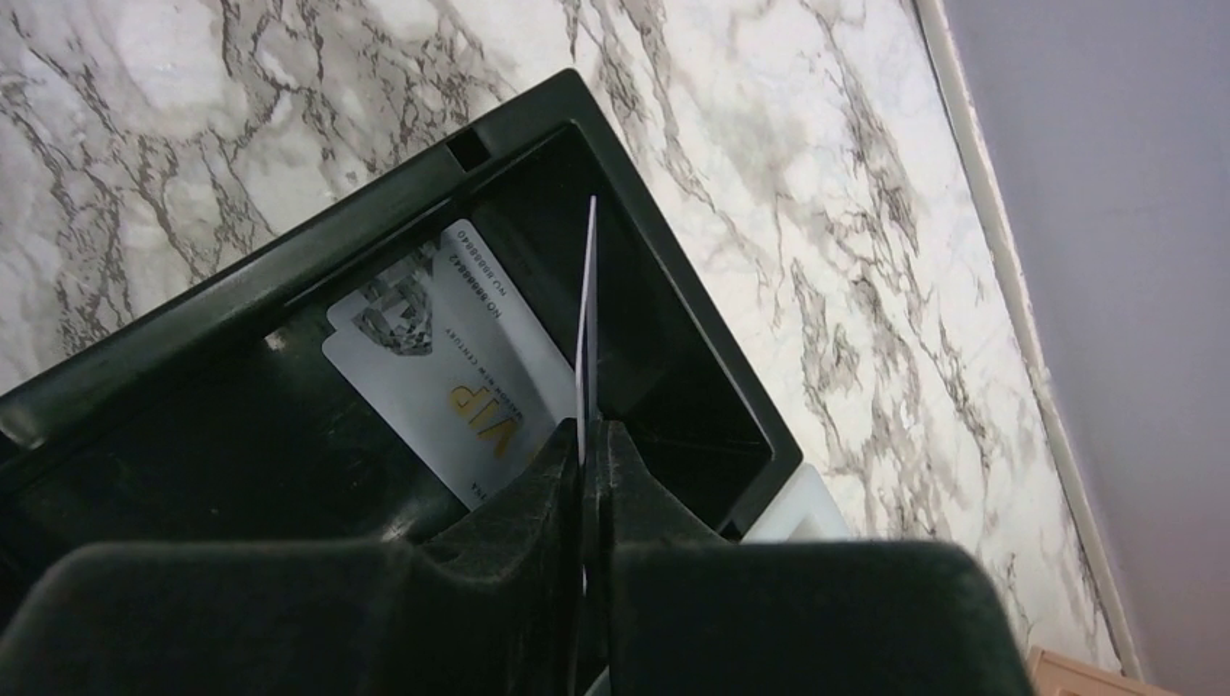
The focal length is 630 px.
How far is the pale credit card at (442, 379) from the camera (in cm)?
20.3
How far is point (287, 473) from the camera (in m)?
0.17
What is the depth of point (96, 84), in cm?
15.6
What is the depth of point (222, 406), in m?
0.17
